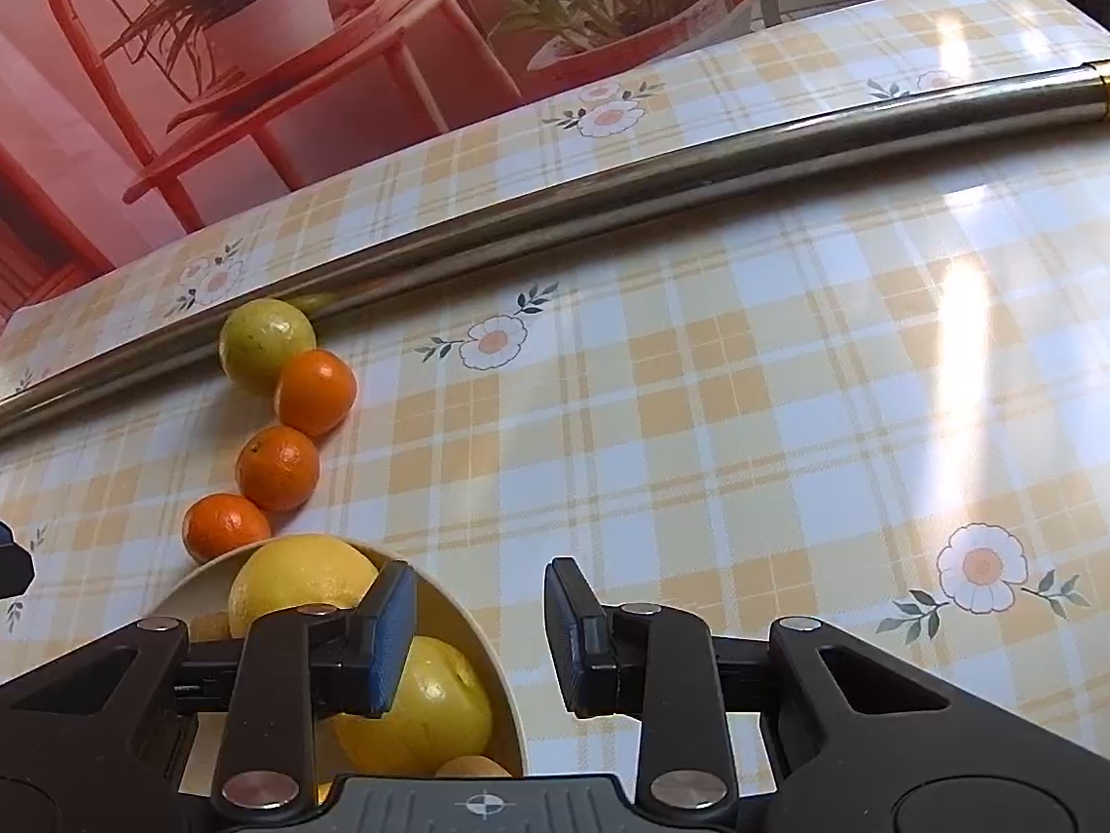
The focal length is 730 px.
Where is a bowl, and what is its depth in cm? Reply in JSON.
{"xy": [203, 593], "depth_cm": 27.2}
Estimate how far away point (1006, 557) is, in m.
0.177
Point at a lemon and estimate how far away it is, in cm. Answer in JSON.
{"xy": [290, 571], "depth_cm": 21.6}
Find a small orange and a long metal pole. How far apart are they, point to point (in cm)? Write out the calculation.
Small orange: at (316, 387), depth ≈ 30.9 cm
Long metal pole: at (680, 180), depth ≈ 29.7 cm
Offset across the image ≈ 18.1 cm
Depth offset = 30.9 - 29.7 = 1.2 cm
Total distance = √(offset across the image² + depth offset²) = √(18.1² + 1.2²) = 18.1 cm
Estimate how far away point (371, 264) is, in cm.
34.6
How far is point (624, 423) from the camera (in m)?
0.267
